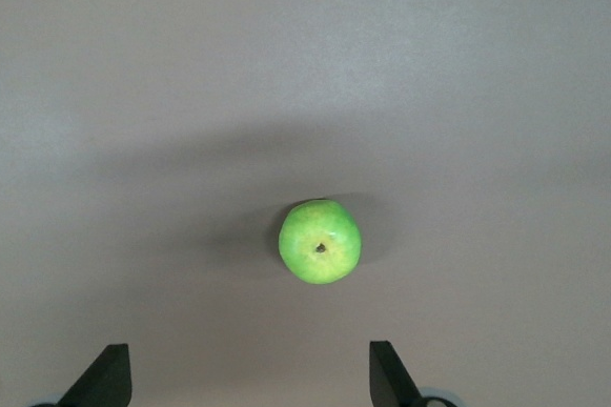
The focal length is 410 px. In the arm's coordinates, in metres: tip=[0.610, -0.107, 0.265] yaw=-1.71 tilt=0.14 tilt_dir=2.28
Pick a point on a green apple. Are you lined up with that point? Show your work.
Green apple: pixel (320, 236)
Spot straight below the gripper: (288, 201)
Error right in the image: about 0.033 m
Error up in the image: about -0.017 m
Image right, in the arm's axes = (cos(yaw), sin(yaw)) = (cos(-1.71), sin(-1.71)) = (-0.139, -0.990)
Image up, in the arm's axes = (-sin(yaw), cos(yaw)) = (0.990, -0.139)
Move = error right * image right + error up * image up = 0.033 * (-0.139, -0.990) + (-0.017) * (0.990, -0.139) = (-0.021, -0.030) m
Goal = tip + move = (0.610, -0.107) + (-0.021, -0.030) = (0.589, -0.137) m
Length of the move = sqrt((-0.021)^2 + (-0.030)^2) = 0.037 m
Lined up (within 0.02 m)? 0.037 >= 0.02, so no
